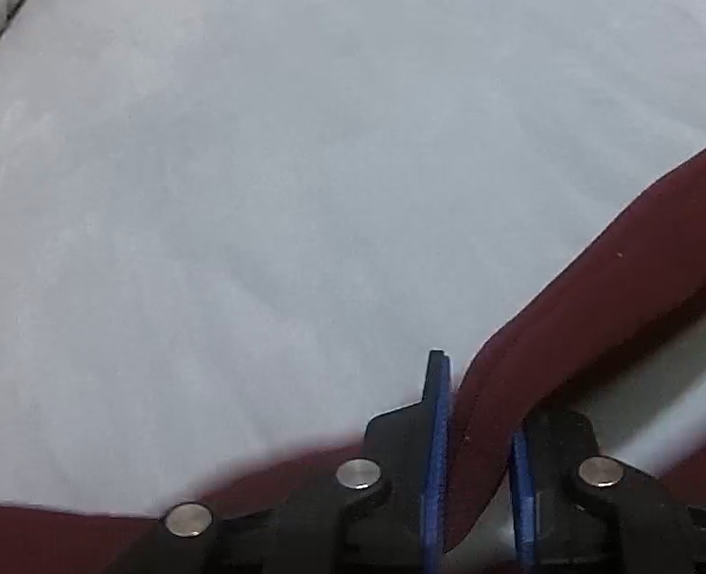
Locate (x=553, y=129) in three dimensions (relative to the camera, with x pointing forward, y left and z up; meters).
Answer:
(0.290, -0.111, 0.088)

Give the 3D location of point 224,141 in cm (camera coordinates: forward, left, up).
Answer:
(35.7, 8.8, 9.3)

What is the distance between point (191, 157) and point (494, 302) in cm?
22.4

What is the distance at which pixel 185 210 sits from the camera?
337 millimetres

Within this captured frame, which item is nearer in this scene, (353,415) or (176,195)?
(353,415)

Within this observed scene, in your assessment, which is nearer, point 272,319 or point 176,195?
point 272,319

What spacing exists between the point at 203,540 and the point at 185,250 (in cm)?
26.8

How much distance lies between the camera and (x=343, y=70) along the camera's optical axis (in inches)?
14.20

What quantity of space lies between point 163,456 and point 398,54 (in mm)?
287

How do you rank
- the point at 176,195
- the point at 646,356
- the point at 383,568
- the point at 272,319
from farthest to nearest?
1. the point at 176,195
2. the point at 272,319
3. the point at 646,356
4. the point at 383,568

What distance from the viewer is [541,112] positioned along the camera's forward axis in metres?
0.299

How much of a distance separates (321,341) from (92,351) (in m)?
0.145

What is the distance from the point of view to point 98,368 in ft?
0.977

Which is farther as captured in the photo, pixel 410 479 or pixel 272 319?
pixel 272 319

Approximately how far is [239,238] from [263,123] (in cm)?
8.8

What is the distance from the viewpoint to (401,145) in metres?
0.314

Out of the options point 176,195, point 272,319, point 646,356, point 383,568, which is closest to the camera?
point 383,568

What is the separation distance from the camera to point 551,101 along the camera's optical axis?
0.300 metres

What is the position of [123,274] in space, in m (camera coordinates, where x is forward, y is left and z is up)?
(0.326, 0.143, 0.004)

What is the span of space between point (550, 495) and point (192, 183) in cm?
31.5

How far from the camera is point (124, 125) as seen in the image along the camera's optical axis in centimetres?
39.8

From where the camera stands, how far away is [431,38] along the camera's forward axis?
35.3 cm

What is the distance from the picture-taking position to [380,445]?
93mm
